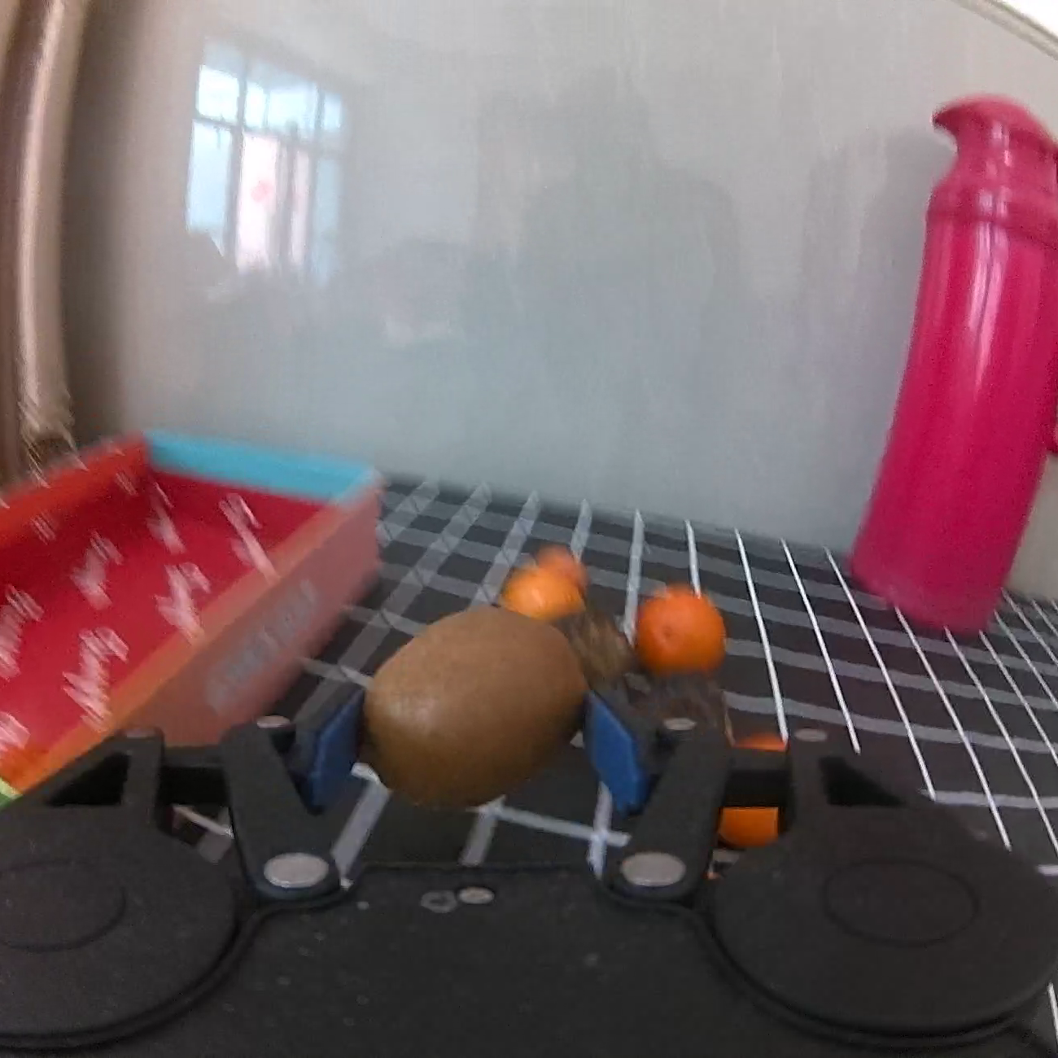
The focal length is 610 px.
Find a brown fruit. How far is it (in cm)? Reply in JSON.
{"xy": [480, 699], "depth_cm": 11.0}
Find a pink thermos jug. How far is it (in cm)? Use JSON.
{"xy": [972, 435], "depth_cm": 29.1}
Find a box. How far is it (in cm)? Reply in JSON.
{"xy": [163, 582], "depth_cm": 29.8}
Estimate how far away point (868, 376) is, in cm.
38.8
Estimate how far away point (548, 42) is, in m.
0.342
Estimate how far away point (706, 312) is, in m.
0.406
